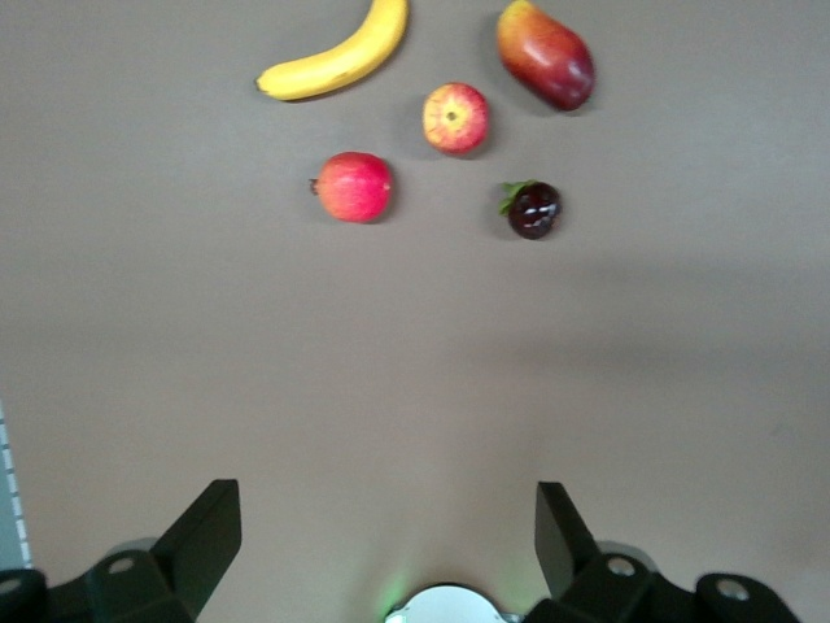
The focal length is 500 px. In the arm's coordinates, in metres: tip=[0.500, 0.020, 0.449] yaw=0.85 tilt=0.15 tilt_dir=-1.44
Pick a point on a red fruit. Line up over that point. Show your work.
Red fruit: pixel (353, 184)
Spot straight below the gripper: (448, 292)
Gap right in the picture ≈ -0.095 m
Gap up in the picture ≈ 0.124 m
Picture right, in the arm's axes = (cos(yaw), sin(yaw)) = (cos(0.85), sin(0.85)) = (0.660, 0.751)
Picture up, in the arm's axes = (-sin(yaw), cos(yaw)) = (-0.751, 0.660)
Move = gap right × picture right + gap up × picture up = -0.095 × (0.660, 0.751) + 0.124 × (-0.751, 0.660) = (-0.156, 0.010) m
Goal = tip + move = (0.500, 0.020) + (-0.156, 0.010) = (0.344, 0.030) m
Distance to move = √((-0.156)² + 0.010²) = 0.156 m
Lined up already (within 0.02 m)? 0.156 ≥ 0.02, so no
